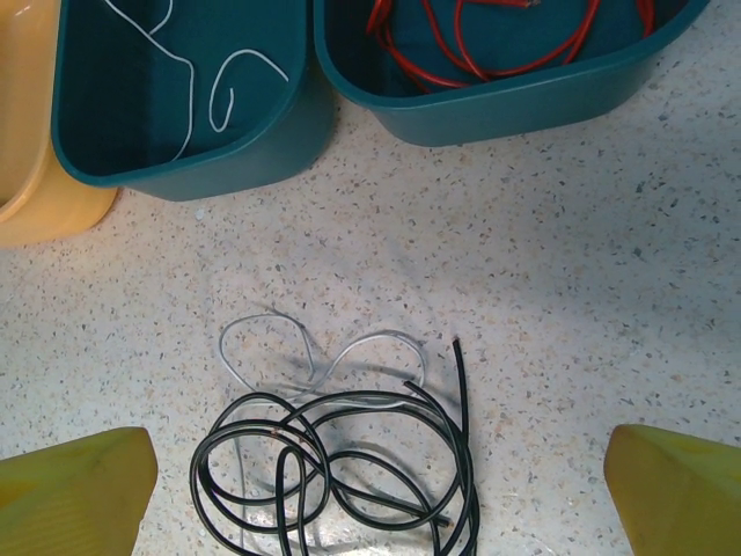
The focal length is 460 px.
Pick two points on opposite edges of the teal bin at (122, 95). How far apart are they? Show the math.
Physical size ≈ 16.2 cm
Opposite edges: (54, 100), (332, 100)
Size in the image = 332 - 54 = 278 px
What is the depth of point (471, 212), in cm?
23.8
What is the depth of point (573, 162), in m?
0.226
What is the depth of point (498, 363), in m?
0.221
